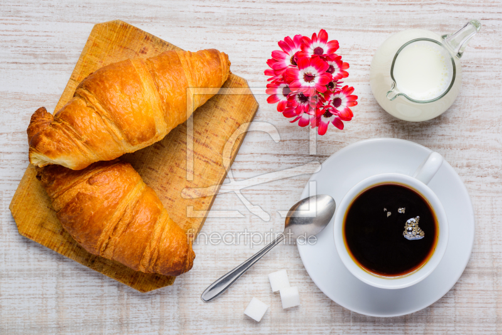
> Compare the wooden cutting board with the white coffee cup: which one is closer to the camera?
The white coffee cup
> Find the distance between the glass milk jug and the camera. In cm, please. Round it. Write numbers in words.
Thirty-eight centimetres
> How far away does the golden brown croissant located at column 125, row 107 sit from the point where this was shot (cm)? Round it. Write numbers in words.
Thirty-seven centimetres
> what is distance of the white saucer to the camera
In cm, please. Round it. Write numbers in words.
Forty centimetres
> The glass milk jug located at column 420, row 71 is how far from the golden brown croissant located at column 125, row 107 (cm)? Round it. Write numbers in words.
Twenty-four centimetres
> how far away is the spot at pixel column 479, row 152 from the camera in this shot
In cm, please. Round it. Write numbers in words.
Forty-three centimetres
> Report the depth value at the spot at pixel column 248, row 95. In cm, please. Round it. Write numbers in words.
Forty-two centimetres
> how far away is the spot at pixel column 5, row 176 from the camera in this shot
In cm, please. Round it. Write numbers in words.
Forty-two centimetres
